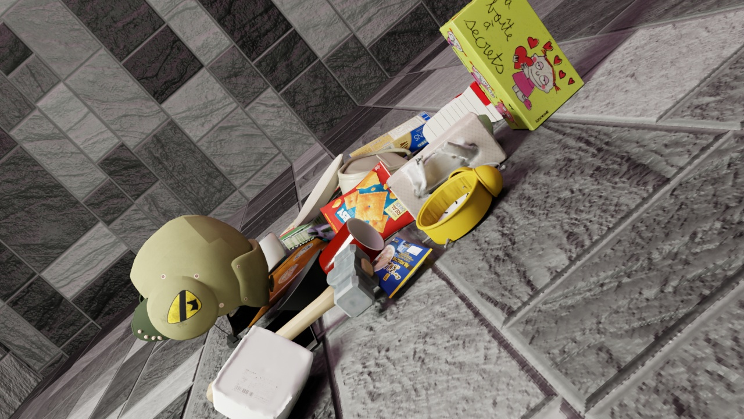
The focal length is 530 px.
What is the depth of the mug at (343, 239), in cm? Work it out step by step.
Endpoints: (369, 224), (326, 274)
Real size ≈ 10.7 cm
Apparent size = √((369 − 326)² + (274 − 224)²) = 66 px
Depth = focal length × real size ÷ apparent size = 530 × 10.7 ÷ 66 = 85.9 cm
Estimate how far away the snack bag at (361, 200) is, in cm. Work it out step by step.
Endpoints: (328, 223), (394, 170)
Real size ≈ 15.0 cm
Apparent size = √((394 − 328)² + (223 − 170)²) = 85 px
Depth = focal length × real size ÷ apparent size = 530 × 15.0 ÷ 85 = 93.5 cm
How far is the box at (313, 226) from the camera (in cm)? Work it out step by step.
Endpoints: (280, 240), (340, 191)
Real size ≈ 18.8 cm
Apparent size = √((340 − 280)² + (240 − 191)²) = 77 px
Depth = focal length × real size ÷ apparent size = 530 × 18.8 ÷ 77 = 129.4 cm
